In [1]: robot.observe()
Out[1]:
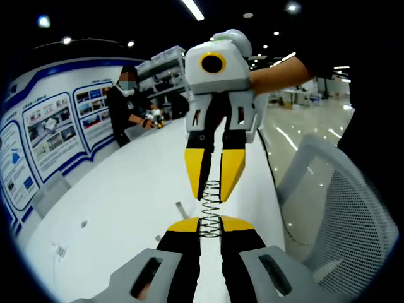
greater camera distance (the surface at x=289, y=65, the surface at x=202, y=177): The surface at x=289, y=65
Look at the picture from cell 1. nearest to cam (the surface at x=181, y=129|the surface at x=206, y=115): The surface at x=206, y=115
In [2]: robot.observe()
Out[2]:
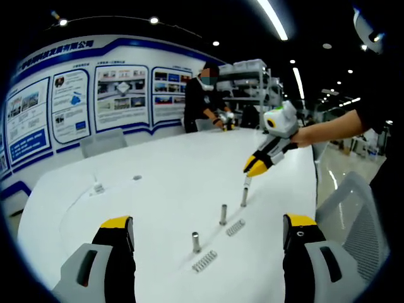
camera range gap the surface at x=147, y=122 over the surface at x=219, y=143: 1.13 m
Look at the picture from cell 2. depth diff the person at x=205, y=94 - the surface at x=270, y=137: 1.17 m
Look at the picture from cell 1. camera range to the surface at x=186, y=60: 0.12 m
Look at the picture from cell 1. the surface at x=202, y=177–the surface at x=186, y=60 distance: 0.13 m
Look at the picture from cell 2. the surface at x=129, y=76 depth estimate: 1.63 m
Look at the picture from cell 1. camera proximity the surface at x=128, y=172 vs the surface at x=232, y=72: The surface at x=232, y=72
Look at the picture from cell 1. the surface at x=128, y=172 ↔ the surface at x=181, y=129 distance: 0.65 m
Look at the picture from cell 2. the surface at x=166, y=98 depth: 2.28 m
